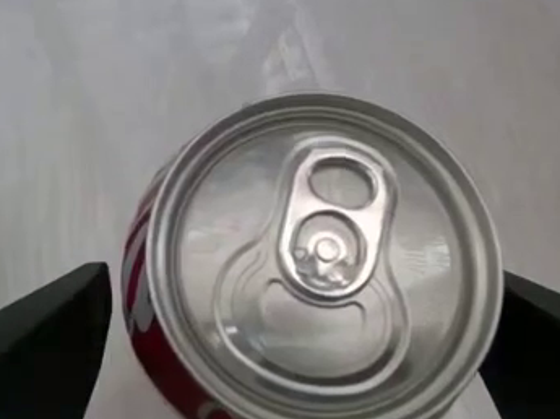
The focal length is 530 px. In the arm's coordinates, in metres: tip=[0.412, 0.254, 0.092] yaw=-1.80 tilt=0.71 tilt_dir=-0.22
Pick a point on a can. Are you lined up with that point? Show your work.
Can: pixel (312, 259)
Spot straight below the gripper: (289, 288)
Offset right in the image ≈ 0.001 m
Offset up in the image ≈ -0.001 m
Image right, in the arm's axes = (cos(yaw), sin(yaw)) = (cos(-1.80), sin(-1.80)) = (-0.227, -0.974)
Image up, in the arm's axes = (-sin(yaw), cos(yaw)) = (0.974, -0.227)
Move = offset right · image right + offset up · image up = 0.001 · (-0.227, -0.974) + (-0.001) · (0.974, -0.227) = (-0.001, -0.001) m
New position = tip + move = (0.412, 0.254) + (-0.001, -0.001) = (0.411, 0.253) m
Length of the move = √((-0.001)² + (-0.001)²) = 0.001 m
Lined up (within 0.02 m)? 0.001 < 0.02, so yes
